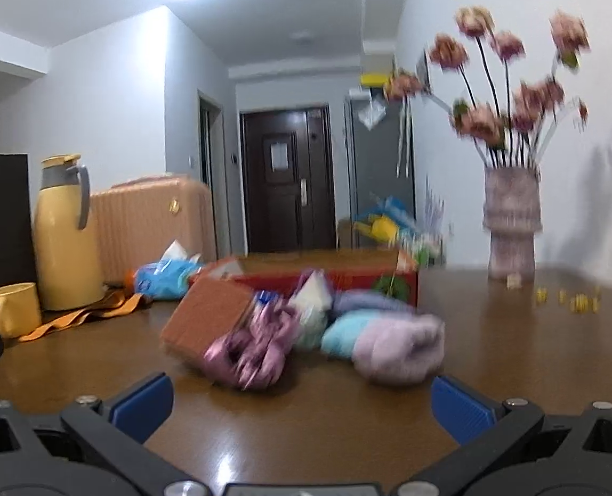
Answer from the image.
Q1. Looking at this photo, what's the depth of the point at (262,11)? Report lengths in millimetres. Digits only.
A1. 3277

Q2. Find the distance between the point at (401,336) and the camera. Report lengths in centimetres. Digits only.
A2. 34.2

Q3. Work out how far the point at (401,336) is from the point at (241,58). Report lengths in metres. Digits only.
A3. 4.944

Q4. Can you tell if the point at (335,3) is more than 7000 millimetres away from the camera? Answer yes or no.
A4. No

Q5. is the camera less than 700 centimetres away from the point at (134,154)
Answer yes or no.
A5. Yes

